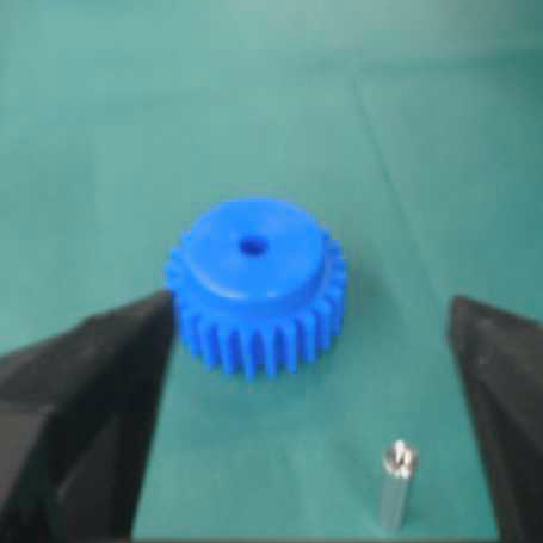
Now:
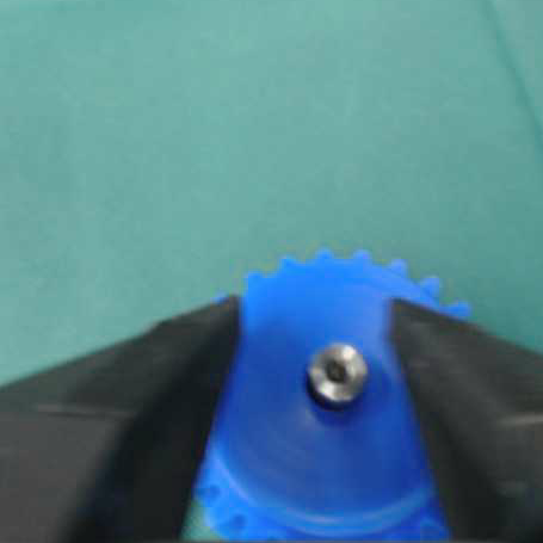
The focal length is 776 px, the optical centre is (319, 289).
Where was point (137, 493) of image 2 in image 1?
on the gripper
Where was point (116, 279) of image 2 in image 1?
[134, 234]
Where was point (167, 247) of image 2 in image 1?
[165, 220]
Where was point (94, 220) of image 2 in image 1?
[122, 205]
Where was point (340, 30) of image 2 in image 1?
[274, 117]
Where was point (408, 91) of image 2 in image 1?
[311, 148]
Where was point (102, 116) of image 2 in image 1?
[129, 155]
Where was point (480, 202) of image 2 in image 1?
[348, 202]
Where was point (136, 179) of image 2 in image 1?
[148, 186]
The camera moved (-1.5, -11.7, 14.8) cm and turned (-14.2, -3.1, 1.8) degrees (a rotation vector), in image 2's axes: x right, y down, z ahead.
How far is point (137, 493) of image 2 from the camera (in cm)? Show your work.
In image 1: it moves with the camera, so can't triangulate
Depth by eye: about 10.0 cm
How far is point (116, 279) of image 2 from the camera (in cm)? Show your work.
In image 1: (134, 234)
Lens distortion: small
With the camera's turn undone = (134, 234) rotated by (14.2, 3.1, -1.8) degrees = (165, 40)
Shift in y = 40 - 279 = -239 px
Pixels from centre = 40 - 289 = -249 px
Depth = (focal length * move down - pixels from centre * move ahead) / shift = (776 * (-11.7) - (-249) * 14.8) / (-239) = (-9079.2 - (-3685.2)) / (-239) = -5394 / (-239) = 22.6 cm
